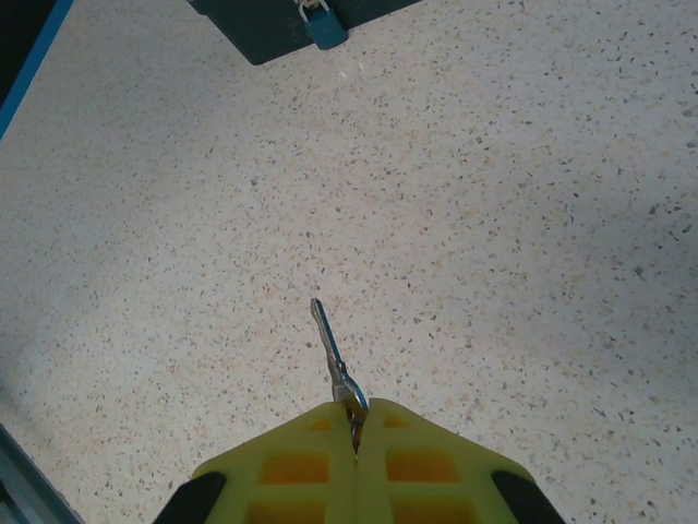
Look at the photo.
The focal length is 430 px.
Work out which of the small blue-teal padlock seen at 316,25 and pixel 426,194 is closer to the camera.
pixel 426,194
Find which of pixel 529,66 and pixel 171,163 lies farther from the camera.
pixel 171,163
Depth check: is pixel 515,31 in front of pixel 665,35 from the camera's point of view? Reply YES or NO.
NO
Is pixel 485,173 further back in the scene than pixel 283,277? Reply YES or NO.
NO
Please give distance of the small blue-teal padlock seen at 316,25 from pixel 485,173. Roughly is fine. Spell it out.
one hundred seventy-three millimetres
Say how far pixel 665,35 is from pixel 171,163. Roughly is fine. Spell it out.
three hundred sixty-three millimetres
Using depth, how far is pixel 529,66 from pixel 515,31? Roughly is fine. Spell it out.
twenty-nine millimetres
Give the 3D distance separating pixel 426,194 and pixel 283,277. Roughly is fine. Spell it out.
one hundred ten millimetres
